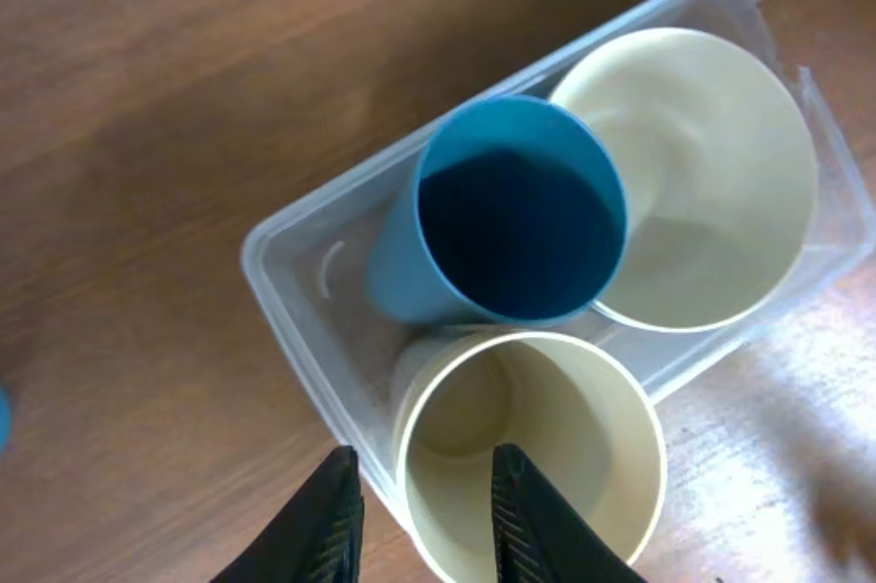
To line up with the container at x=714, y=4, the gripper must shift right.
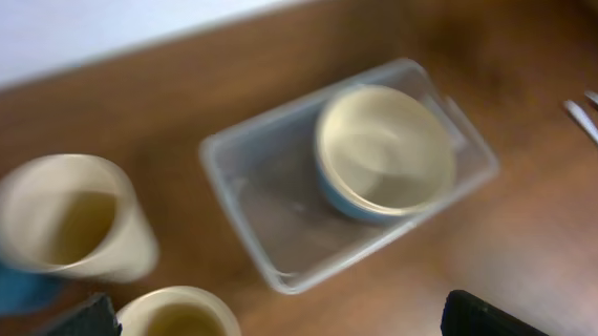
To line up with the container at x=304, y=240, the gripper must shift right.
